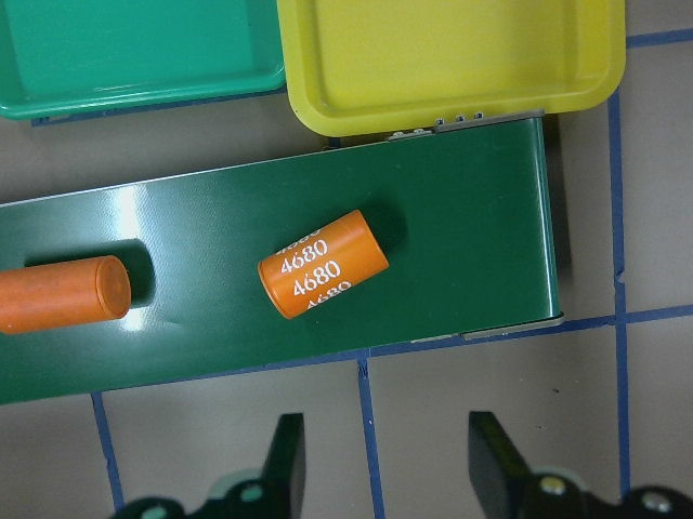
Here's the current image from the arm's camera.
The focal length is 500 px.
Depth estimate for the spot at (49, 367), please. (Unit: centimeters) It's about 38.7 cm away.
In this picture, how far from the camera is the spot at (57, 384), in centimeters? I'd estimate 38.9 cm.
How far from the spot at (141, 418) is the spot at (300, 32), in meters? Approximately 0.368 m.
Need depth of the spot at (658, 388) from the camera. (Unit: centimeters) I'd estimate 47.5 cm.
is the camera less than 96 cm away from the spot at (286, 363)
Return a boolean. True
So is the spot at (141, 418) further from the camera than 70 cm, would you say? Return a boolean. False
